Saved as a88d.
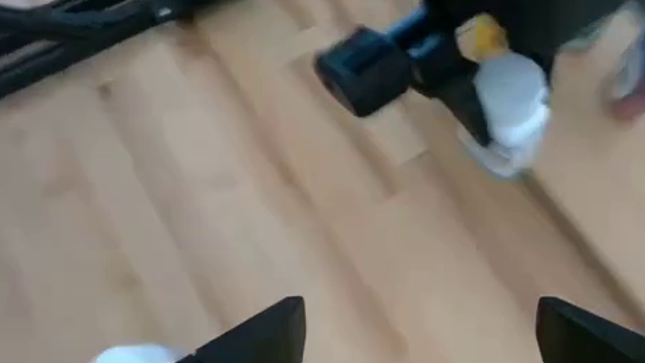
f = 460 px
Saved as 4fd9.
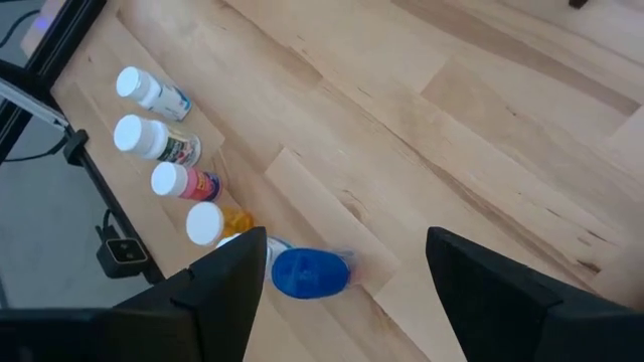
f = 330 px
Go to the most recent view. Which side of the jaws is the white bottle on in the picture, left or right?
Left
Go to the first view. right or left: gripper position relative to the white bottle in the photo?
Left
